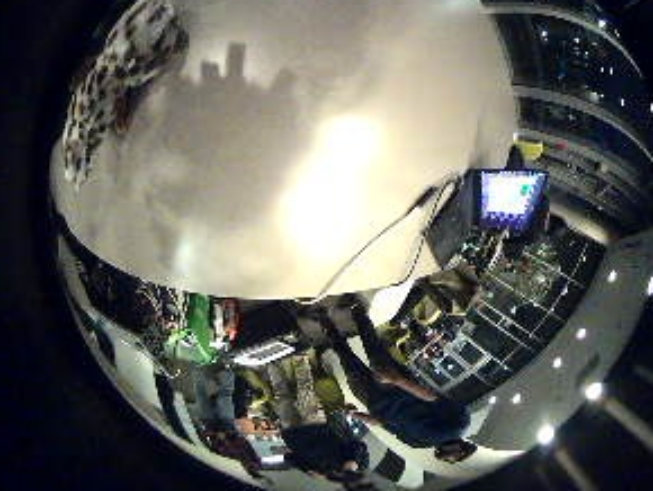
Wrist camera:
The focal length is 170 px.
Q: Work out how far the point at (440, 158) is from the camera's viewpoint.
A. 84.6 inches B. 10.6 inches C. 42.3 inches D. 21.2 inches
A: B
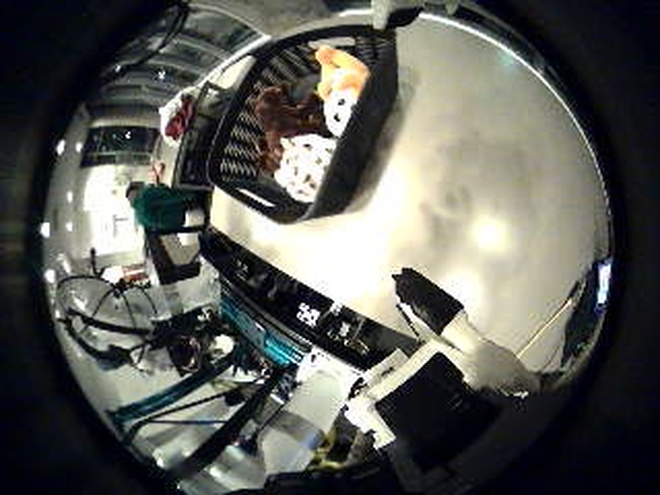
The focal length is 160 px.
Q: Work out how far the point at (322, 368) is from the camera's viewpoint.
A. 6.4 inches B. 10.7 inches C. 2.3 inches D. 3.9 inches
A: B
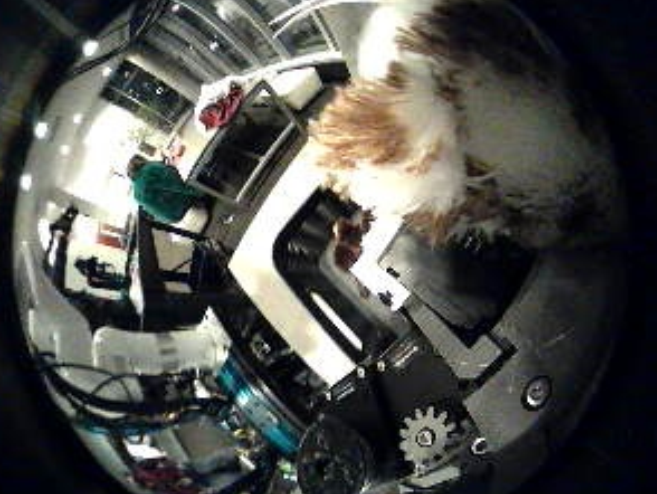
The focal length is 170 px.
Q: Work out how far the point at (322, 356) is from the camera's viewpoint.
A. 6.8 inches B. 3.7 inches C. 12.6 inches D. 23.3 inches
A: C
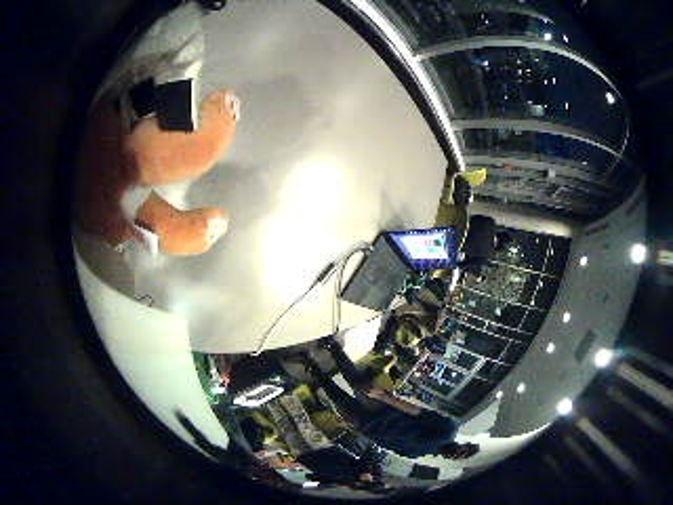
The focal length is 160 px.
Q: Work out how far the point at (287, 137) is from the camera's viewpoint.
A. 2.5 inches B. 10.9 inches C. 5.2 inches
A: B
